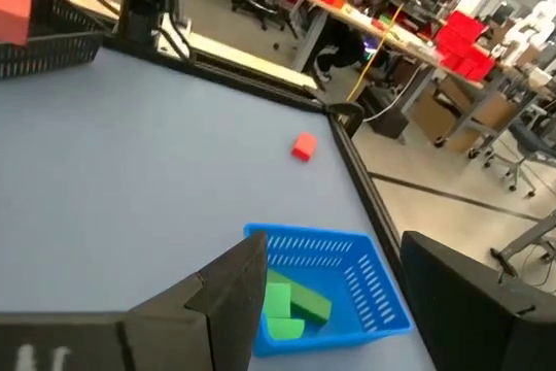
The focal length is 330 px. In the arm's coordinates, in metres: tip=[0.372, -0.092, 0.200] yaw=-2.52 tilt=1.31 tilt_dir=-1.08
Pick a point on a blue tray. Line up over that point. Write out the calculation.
Blue tray: pixel (328, 259)
Going straight down, the gripper lands: below the picture
Offset right in the picture ≈ 0.106 m
Offset up in the picture ≈ 0.170 m
Picture right, in the arm's axes = (cos(yaw), sin(yaw)) = (cos(-2.52), sin(-2.52)) = (-0.813, -0.582)
Picture up, in the arm's axes = (-sin(yaw), cos(yaw)) = (0.582, -0.813)
Move = offset right * picture right + offset up * picture up = 0.106 * (-0.813, -0.582) + 0.170 * (0.582, -0.813) = (0.013, -0.200) m
New position = tip + move = (0.372, -0.092) + (0.013, -0.200) = (0.385, -0.292) m
Length of the move = sqrt(0.013^2 + (-0.200)^2) = 0.200 m
Lined up to begin with (within 0.02 m)? 0.200 >= 0.02, so no
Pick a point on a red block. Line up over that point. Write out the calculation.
Red block: pixel (306, 142)
Going straight down, the gripper lands: below the picture
Offset right in the picture ≈ 0.076 m
Offset up in the picture ≈ 0.395 m
Picture right, in the arm's axes = (cos(yaw), sin(yaw)) = (cos(-2.52), sin(-2.52)) = (-0.813, -0.582)
Picture up, in the arm's axes = (-sin(yaw), cos(yaw)) = (0.582, -0.813)
Move = offset right * picture right + offset up * picture up = 0.076 * (-0.813, -0.582) + 0.395 * (0.582, -0.813) = (0.168, -0.365) m
New position = tip + move = (0.372, -0.092) + (0.168, -0.365) = (0.540, -0.457) m
Length of the move = sqrt(0.168^2 + (-0.365)^2) = 0.402 m
Lined up to begin with (within 0.02 m)? 0.402 >= 0.02, so no
